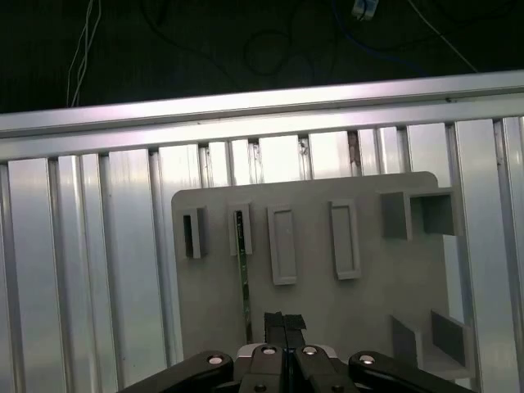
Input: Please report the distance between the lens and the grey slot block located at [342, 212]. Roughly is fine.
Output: 24cm from the camera.
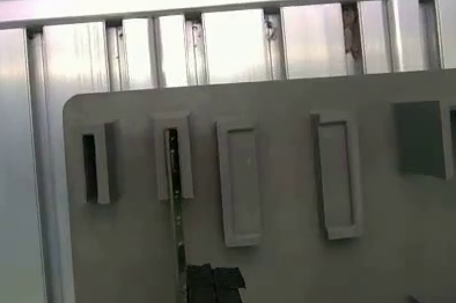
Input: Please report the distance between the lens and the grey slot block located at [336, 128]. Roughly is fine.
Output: 21cm from the camera.
